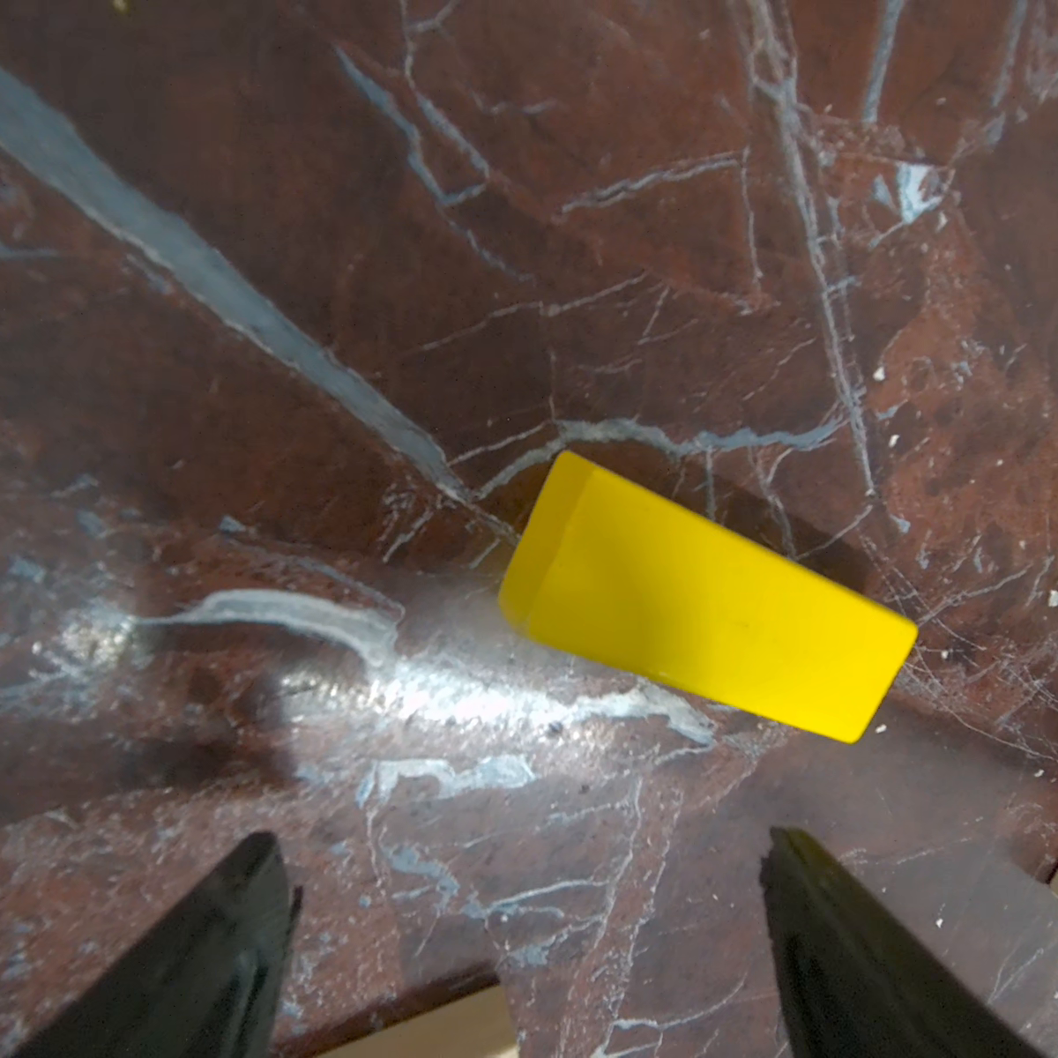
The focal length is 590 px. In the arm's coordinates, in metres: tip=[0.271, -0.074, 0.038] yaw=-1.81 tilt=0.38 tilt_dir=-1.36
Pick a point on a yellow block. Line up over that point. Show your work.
Yellow block: pixel (637, 585)
Where the gripper would land: (479, 749)
Error right in the picture ≈ 0.025 m
Error up in the picture ≈ 0.037 m
Picture right, in the arm's axes = (cos(yaw), sin(yaw)) = (cos(-1.81), sin(-1.81)) = (-0.237, -0.972)
Picture up, in the arm's axes = (-sin(yaw), cos(yaw)) = (0.972, -0.237)
Move = error right × picture right + error up × picture up = 0.025 × (-0.237, -0.972) + 0.037 × (0.972, -0.237) = (0.030, -0.033) m
Target = tip + move = (0.271, -0.074) + (0.030, -0.033) = (0.301, -0.107) m
Distance to move = √(0.030² + (-0.033)²) = 0.045 m
Lined up to begin with (within 0.02 m)? 0.045 ≥ 0.02, so no
